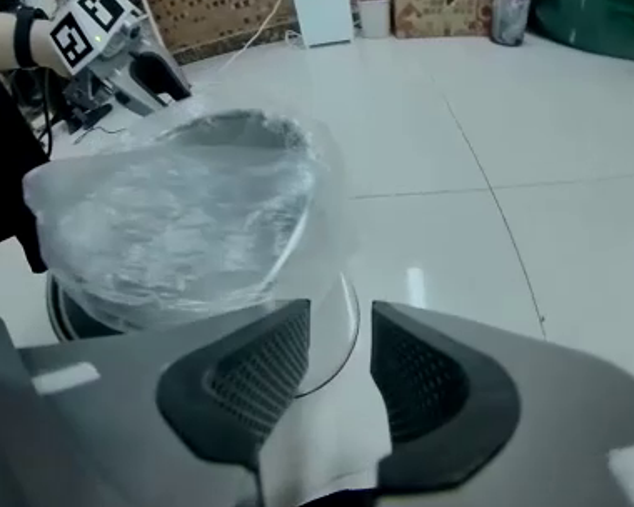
Prompt: Is the surface at x=381, y=67 at a shallower depth than the surface at x=491, y=140?
[A] Yes
[B] No
Response: B

Prompt: What is the depth value of the surface at x=511, y=170?
[A] 98.8 cm
[B] 21.4 cm
[C] 46.0 cm
[D] 212.3 cm
Response: C

Prompt: Does the camera see the surface at x=352, y=49 from a shorter distance than the surface at x=362, y=311?
[A] No
[B] Yes
Response: A

Prompt: Measure the surface at x=511, y=170 to the surface at x=199, y=42, straight line.
[A] 226.4 cm
[B] 114.8 cm
[C] 318.0 cm
[D] 161.2 cm
Response: A

Prompt: Could you check which is nearer to the camera, the surface at x=339, y=104 or the surface at x=199, y=42?
[A] the surface at x=339, y=104
[B] the surface at x=199, y=42
Response: A

